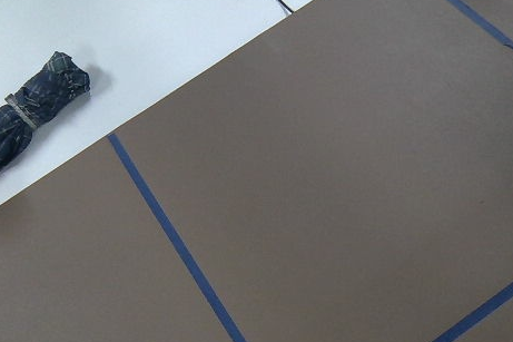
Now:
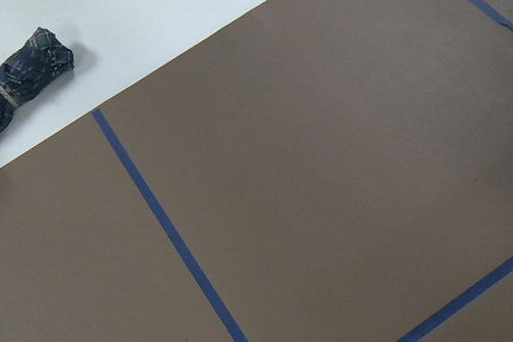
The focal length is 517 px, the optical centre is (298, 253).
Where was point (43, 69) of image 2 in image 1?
[61, 92]
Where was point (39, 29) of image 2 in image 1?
[56, 53]
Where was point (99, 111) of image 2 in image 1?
[115, 136]
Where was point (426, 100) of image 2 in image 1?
[433, 122]
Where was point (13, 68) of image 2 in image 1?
[32, 92]
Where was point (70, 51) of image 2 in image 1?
[86, 74]
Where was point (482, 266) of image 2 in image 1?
[488, 287]
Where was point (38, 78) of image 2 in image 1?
[55, 101]
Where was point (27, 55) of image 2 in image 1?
[44, 78]
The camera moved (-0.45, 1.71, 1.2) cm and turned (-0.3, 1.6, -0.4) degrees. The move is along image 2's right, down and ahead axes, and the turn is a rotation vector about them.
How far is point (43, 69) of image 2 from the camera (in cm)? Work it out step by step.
Same point in image 1: (61, 92)
Lens distortion: small
Corrected for the turn = (61, 92) rotated by (0.3, -1.6, 0.4) degrees = (44, 85)
Shift in y = 85 − 69 = 16 px
Pixels from centre = 85 − 253 = -168 px
Depth = (focal length × move down − pixels from centre × move ahead) / shift = (517 × 1.71 − (-168) × 1.2) / 16 = (884.07 − (-201.6)) / 16 = 1085.67 / 16 = 67.9 cm
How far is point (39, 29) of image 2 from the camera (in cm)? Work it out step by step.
Same point in image 1: (56, 53)
Lens distortion: small
Corrected for the turn = (56, 53) rotated by (0.3, -1.6, 0.4) degrees = (39, 45)
Shift in y = 45 − 29 = 16 px
Pixels from centre = 45 − 253 = -208 px
Depth = (focal length × move down − pixels from centre × move ahead) / shift = (517 × 1.71 − (-208) × 1.2) / 16 = (884.07 − (-249.6)) / 16 = 1133.67 / 16 = 70.9 cm
